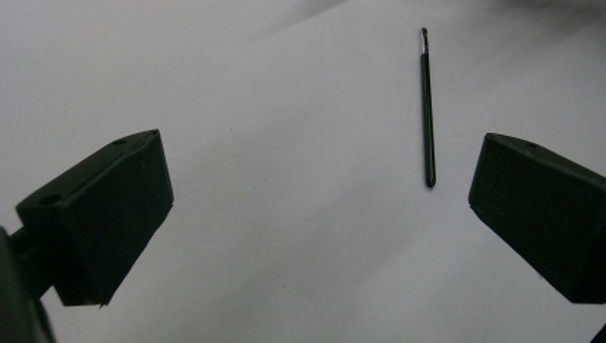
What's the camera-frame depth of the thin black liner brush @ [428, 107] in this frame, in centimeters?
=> About 20.8cm.
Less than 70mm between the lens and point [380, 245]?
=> No.
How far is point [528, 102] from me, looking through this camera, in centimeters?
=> Roughly 21.7cm from the viewpoint.
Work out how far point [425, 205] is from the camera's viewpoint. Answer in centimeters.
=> It's about 17.4cm away.
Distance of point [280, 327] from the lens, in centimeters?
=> Its depth is about 14.0cm.
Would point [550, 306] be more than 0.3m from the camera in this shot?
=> No.
